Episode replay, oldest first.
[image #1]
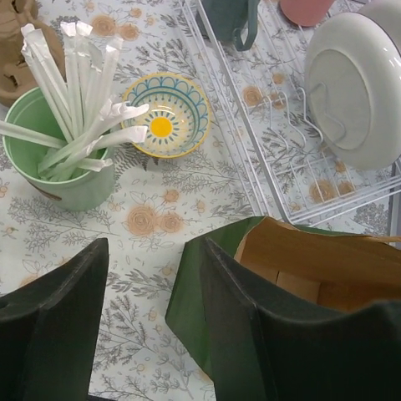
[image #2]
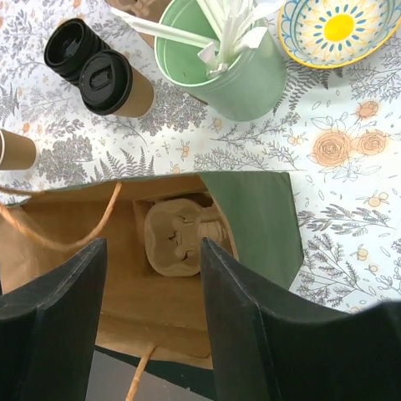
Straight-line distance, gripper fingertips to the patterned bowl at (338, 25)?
Approximately 39.1 centimetres.
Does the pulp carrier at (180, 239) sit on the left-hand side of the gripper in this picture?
No.
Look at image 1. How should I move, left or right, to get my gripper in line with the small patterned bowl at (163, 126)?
Right.
